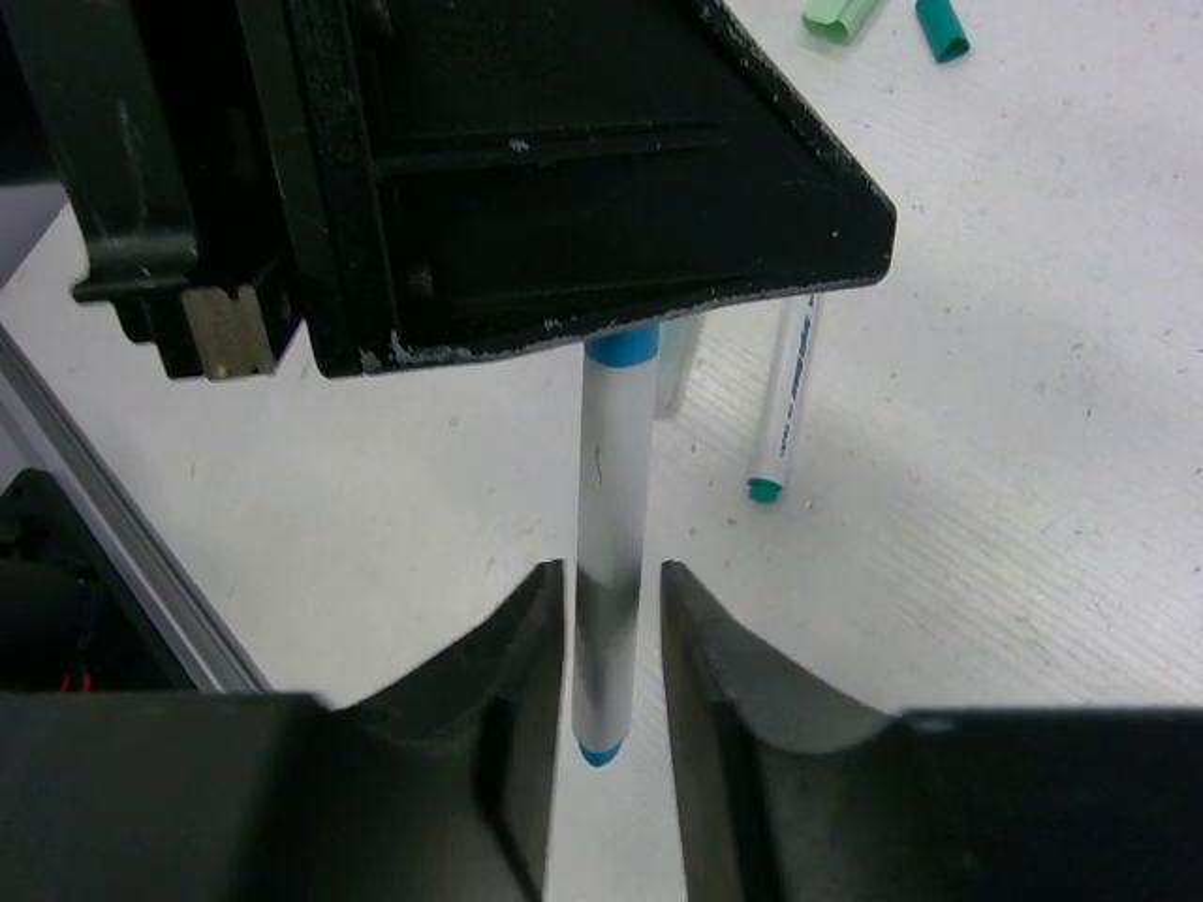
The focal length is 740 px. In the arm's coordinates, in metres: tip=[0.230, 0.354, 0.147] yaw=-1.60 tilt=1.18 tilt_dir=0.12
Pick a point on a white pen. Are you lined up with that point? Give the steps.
White pen: pixel (621, 361)
Spot straight below the gripper: (609, 551)
Gap right in the image: about 0.016 m
Gap up in the image: about 0.023 m
Image right, in the arm's axes = (cos(yaw), sin(yaw)) = (cos(-1.60), sin(-1.60)) = (-0.029, -1.000)
Image up, in the arm's axes = (-sin(yaw), cos(yaw)) = (1.000, -0.029)
Move = gap right * image right + gap up * image up = 0.016 * (-0.029, -1.000) + 0.023 * (1.000, -0.029) = (0.023, -0.017) m
New position = tip + move = (0.230, 0.354) + (0.023, -0.017) = (0.253, 0.337) m
Distance to move = sqrt(0.023^2 + (-0.017)^2) = 0.029 m
Lined up (within 0.02 m)? 0.029 >= 0.02, so no
